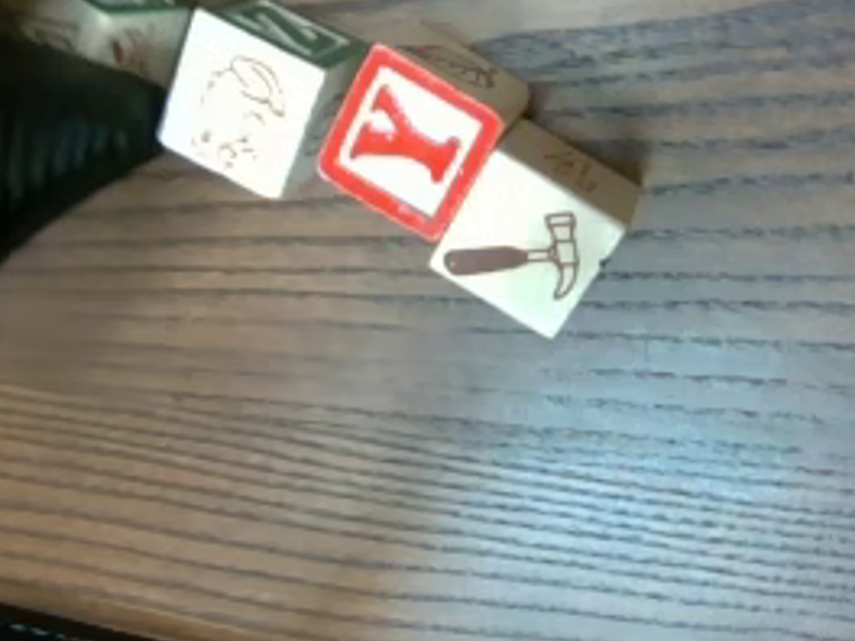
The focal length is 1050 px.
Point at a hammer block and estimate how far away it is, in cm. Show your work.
Position in the image: (548, 208)
Endpoints: (493, 302), (583, 152)
Size in pixels = sqrt((583 - 493)^2 + (302 - 152)^2) = 175 px
Actual size: about 3.6 cm
Depth = focal length * actual size / size in pixels = 1050 * 3.6 / 175 = 21.6 cm
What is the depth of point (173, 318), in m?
0.280
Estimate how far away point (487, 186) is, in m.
0.206
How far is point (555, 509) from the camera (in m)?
0.267
